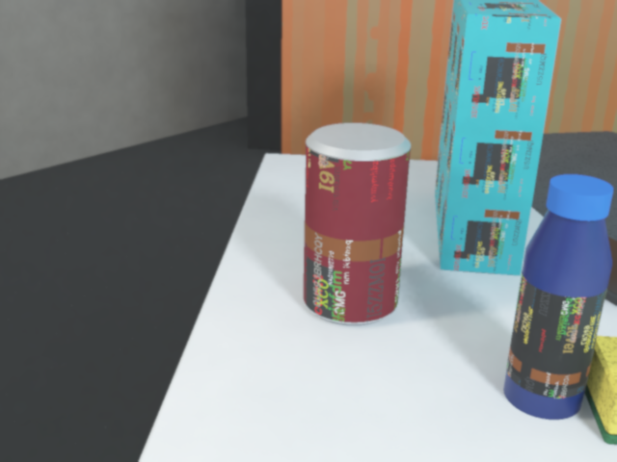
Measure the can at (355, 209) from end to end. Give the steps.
True size ≈ 13.2 cm
Edges: (353, 325), (358, 123)
Apparent size = sqrt((358 - 353)^2 + (325 - 123)^2) = 202 px
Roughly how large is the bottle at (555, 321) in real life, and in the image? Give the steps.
True size ≈ 13.4 cm
Edges: (536, 416), (585, 176)
Apparent size = sqrt((585 - 536)^2 + (416 - 176)^2) = 245 px
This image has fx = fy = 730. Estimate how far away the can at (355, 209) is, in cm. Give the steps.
Depth = focal length * true size / apparent size = 730 * 13.2 / 202 = 47.7 cm
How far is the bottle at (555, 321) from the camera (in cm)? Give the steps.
Depth = focal length * true size / apparent size = 730 * 13.4 / 245 = 39.9 cm
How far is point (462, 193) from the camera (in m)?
0.53
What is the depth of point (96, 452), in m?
1.41
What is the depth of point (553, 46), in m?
0.48
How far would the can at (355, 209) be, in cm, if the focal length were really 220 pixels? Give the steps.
Depth = focal length * true size / apparent size = 220 * 13.2 / 202 = 14.4 cm
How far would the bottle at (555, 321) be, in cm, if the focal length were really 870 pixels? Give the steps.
Depth = focal length * true size / apparent size = 870 * 13.4 / 245 = 47.6 cm
